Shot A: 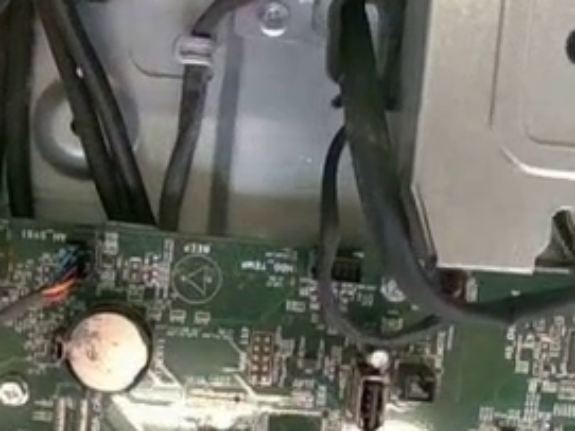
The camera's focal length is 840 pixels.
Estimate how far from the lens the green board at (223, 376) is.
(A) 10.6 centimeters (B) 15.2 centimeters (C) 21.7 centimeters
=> C
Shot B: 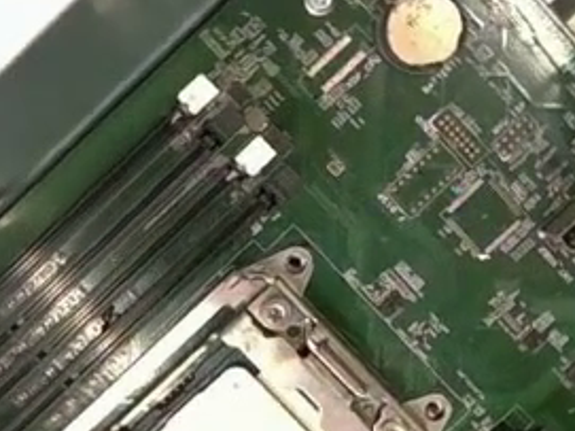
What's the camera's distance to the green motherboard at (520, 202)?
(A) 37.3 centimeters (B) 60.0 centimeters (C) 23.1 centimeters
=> C
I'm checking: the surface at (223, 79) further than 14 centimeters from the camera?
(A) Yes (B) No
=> A
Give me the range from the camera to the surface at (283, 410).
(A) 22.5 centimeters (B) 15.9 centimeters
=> A
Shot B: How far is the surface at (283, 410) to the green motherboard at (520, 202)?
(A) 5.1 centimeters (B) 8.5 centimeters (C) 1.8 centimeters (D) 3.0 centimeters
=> B
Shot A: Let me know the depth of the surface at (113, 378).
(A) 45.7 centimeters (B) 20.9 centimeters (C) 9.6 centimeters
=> B
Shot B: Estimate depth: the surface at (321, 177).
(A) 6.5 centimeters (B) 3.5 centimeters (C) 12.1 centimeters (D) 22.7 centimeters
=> D
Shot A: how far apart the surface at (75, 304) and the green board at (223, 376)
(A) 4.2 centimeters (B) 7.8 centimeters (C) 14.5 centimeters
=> A
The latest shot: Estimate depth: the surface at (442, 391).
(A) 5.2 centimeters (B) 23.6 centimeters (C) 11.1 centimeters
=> B
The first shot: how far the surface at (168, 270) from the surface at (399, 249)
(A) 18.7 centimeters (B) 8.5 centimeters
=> B
